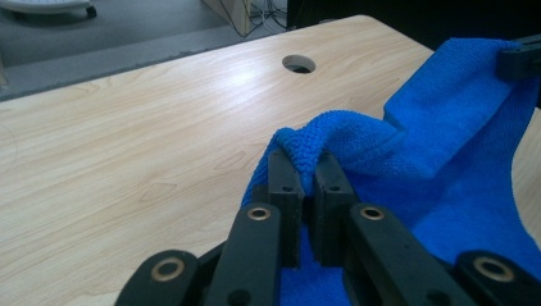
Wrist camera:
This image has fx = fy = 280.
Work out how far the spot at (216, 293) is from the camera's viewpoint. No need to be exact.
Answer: 5 cm
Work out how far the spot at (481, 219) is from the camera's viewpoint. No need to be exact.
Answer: 22 cm
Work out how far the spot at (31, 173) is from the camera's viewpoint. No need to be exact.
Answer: 24 cm
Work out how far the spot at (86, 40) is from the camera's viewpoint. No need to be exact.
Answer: 138 cm
